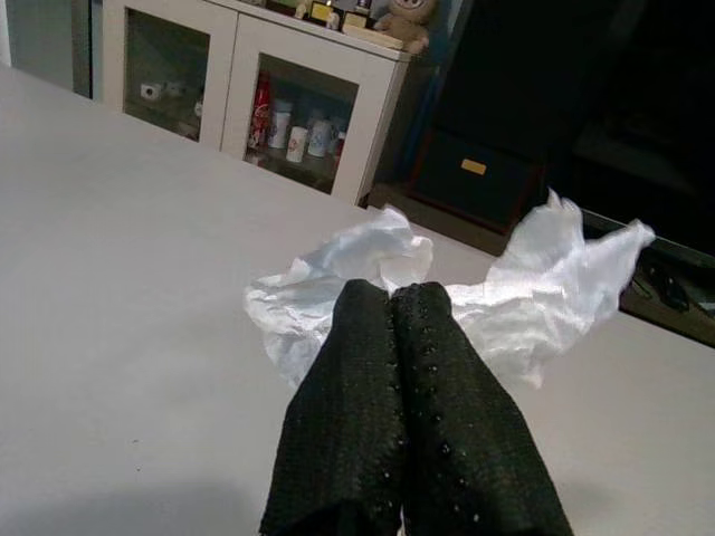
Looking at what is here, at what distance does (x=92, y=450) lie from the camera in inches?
8.12

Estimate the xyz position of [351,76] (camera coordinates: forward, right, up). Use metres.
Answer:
(0.935, -0.009, 0.391)

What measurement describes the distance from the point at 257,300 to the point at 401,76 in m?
0.925

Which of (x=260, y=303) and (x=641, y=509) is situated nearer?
(x=260, y=303)

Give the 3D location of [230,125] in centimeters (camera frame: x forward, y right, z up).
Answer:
(106.8, -29.7, 33.0)

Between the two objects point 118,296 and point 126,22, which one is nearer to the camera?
point 118,296

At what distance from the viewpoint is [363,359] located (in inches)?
2.63

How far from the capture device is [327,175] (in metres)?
1.068

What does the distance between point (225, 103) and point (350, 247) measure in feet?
3.413

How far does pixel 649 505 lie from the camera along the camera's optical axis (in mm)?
267

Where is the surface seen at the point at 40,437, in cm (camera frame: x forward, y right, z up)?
(20.5, -14.3, -7.8)

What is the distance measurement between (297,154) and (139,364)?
2.905 feet

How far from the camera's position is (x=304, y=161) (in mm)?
1095

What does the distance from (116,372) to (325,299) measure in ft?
0.588

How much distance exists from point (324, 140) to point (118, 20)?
56.0cm

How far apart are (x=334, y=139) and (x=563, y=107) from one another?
51.0 centimetres

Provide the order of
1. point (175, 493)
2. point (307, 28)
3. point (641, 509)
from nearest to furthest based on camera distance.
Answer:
point (175, 493) < point (641, 509) < point (307, 28)

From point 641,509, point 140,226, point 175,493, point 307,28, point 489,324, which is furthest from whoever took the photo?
point 307,28

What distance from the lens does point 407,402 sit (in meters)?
0.065

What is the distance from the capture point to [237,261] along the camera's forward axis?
1.240 ft

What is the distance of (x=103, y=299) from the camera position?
0.966 feet

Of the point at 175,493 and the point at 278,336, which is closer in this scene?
the point at 278,336

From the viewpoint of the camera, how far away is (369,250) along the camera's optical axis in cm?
13.0
